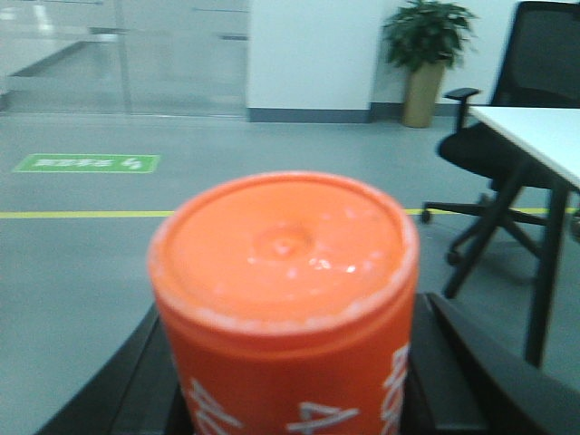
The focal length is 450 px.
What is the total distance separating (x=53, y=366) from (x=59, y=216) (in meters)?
0.986

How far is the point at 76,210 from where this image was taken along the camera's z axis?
2199 millimetres

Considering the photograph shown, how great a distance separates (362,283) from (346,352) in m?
0.011

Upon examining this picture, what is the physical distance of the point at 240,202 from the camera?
0.287 feet

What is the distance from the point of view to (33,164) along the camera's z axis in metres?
2.653

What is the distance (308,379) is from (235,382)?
0.011 metres

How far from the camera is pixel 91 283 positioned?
5.612 feet

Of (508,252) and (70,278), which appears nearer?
(70,278)

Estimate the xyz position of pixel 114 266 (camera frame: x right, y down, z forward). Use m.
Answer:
(-0.706, 0.259, 1.809)

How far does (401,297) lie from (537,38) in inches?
83.42

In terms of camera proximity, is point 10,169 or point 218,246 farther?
point 10,169

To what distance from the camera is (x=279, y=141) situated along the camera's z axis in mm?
3242

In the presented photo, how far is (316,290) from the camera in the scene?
7.0 centimetres

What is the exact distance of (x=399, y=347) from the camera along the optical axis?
3.64 inches

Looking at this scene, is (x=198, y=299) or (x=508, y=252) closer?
(x=198, y=299)

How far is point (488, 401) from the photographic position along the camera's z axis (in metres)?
0.083

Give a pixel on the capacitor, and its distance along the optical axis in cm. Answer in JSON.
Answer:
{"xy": [283, 255], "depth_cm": 7.7}

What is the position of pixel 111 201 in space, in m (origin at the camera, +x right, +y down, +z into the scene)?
(-0.913, -0.005, 2.289)
